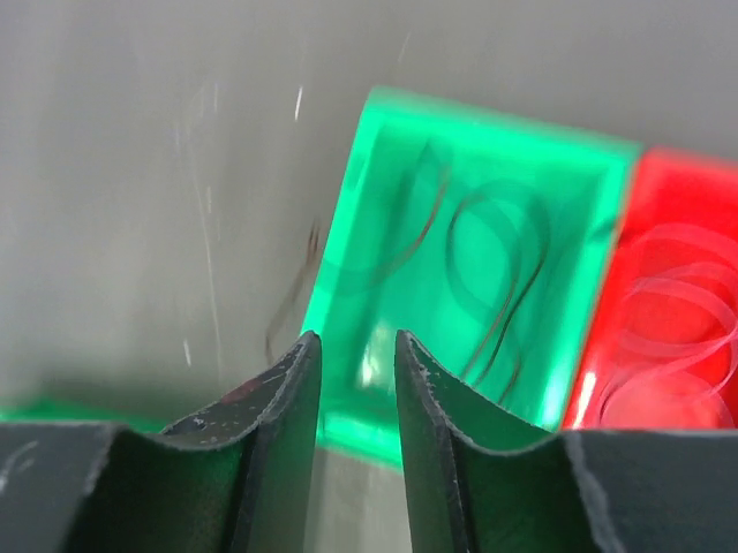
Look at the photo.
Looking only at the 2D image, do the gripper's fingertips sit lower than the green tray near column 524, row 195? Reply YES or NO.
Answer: YES
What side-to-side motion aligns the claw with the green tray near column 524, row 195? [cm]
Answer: 9.4 centimeters to the right
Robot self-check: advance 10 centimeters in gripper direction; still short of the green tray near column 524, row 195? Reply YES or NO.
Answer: YES
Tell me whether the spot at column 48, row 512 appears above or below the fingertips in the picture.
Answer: below
